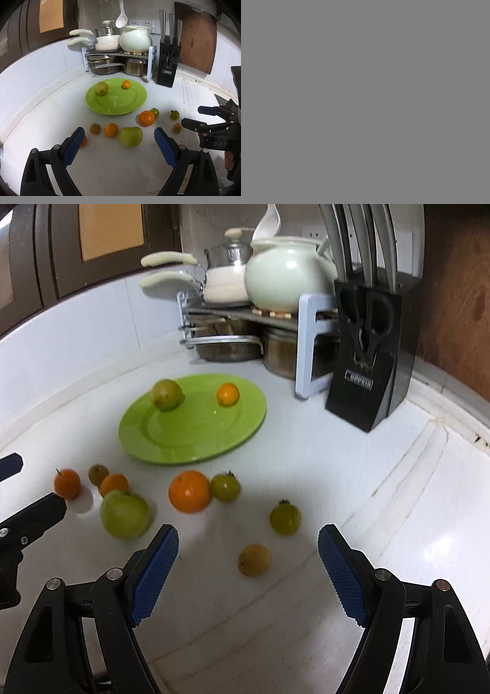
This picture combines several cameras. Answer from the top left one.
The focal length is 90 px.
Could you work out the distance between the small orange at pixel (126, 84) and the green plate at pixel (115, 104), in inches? 3.8 inches
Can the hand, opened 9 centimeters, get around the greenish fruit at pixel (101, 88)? yes
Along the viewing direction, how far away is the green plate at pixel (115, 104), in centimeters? 30.1 centimeters
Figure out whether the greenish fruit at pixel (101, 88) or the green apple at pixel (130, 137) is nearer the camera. the green apple
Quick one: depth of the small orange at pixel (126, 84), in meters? 0.352 meters
